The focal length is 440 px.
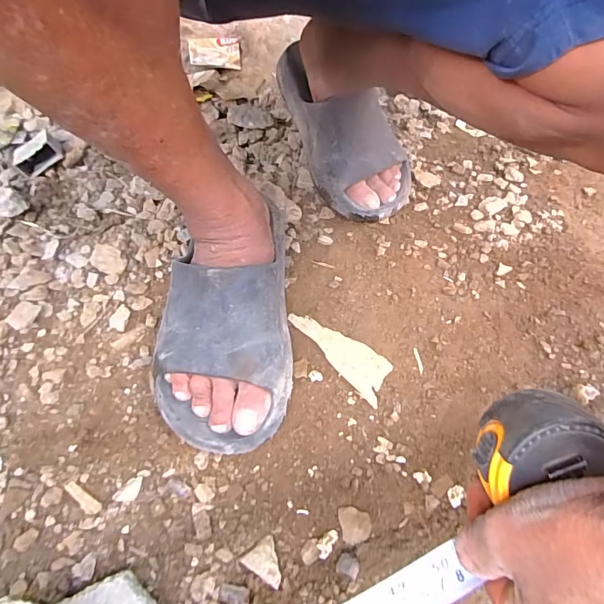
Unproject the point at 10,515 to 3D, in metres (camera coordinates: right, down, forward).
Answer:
(-0.216, 0.158, 0.368)

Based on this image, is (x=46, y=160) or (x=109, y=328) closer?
(x=109, y=328)

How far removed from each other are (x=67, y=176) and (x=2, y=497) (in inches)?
15.28

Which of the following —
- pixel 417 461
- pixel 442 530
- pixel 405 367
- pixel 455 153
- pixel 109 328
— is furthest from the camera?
pixel 455 153

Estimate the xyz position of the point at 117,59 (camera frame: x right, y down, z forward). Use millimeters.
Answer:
(-92, -123, 220)

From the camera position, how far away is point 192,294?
381 mm

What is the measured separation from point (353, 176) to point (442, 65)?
0.21m

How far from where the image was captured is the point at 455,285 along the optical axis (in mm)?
451

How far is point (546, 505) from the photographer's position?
173 mm

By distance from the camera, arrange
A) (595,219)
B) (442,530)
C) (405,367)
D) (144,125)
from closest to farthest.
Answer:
(144,125)
(442,530)
(405,367)
(595,219)

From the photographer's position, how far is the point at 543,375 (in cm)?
39.5

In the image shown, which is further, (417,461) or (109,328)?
(109,328)

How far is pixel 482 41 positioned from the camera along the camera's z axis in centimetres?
23.2

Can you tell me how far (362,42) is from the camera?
39.7 centimetres

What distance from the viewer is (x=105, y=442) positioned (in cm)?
39.6

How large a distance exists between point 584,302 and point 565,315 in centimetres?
2.9

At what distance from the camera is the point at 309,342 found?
1.409 feet

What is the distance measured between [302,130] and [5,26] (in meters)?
0.39

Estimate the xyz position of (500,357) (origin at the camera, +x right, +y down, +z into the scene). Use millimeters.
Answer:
(191, 52, 406)

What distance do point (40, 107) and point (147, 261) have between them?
0.901 feet

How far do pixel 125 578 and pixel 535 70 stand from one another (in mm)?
396

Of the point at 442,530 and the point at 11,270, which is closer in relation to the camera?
the point at 442,530
